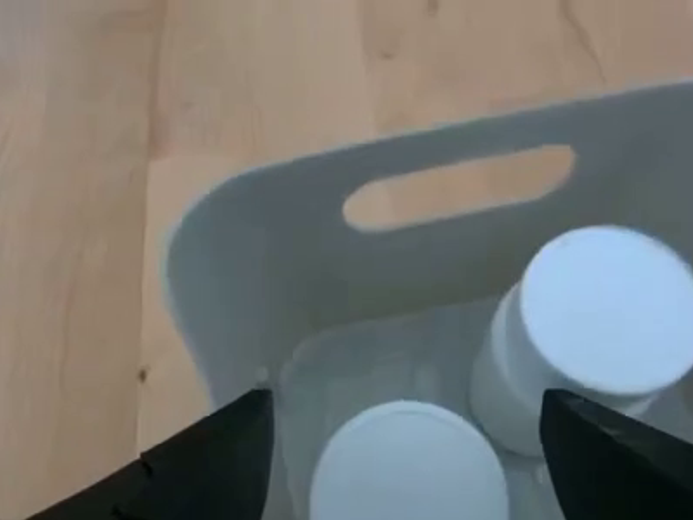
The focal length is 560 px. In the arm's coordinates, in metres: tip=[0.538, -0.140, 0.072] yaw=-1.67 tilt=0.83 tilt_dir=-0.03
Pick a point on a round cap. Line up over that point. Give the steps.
Round cap: pixel (615, 319)
Spot straight below the gripper: (405, 409)
Gap right in the picture: about 0.043 m
Gap up in the picture: about 0.016 m
Picture right, in the arm's axes = (cos(yaw), sin(yaw)) = (cos(-1.67), sin(-1.67)) = (-0.099, -0.995)
Picture up, in the arm's axes = (-sin(yaw), cos(yaw)) = (0.995, -0.099)
Move = gap right * picture right + gap up * picture up = 0.043 * (-0.099, -0.995) + 0.016 * (0.995, -0.099) = (0.012, -0.044) m
Target = tip + move = (0.538, -0.140) + (0.012, -0.044) = (0.550, -0.184) m
Length of the move = sqrt(0.012^2 + (-0.044)^2) = 0.046 m
Lined up before the move (within 0.02 m)? 0.046 >= 0.02, so no
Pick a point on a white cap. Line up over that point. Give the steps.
White cap: pixel (408, 493)
Spot straight below the gripper: (405, 409)
Gap right in the picture: about 0.000 m
Gap up in the picture: about -0.016 m
Picture right, in the arm's axes = (cos(yaw), sin(yaw)) = (cos(-1.67), sin(-1.67)) = (-0.099, -0.995)
Picture up, in the arm's axes = (-sin(yaw), cos(yaw)) = (0.995, -0.099)
Move = gap right * picture right + gap up * picture up = 0.000 * (-0.099, -0.995) + (-0.016) * (0.995, -0.099) = (-0.016, 0.002) m
Target = tip + move = (0.538, -0.140) + (-0.016, 0.002) = (0.522, -0.138) m
Length of the move = sqrt((-0.016)^2 + 0.002^2) = 0.016 m
Lined up before the move (within 0.02 m)? 0.016 < 0.02, so yes
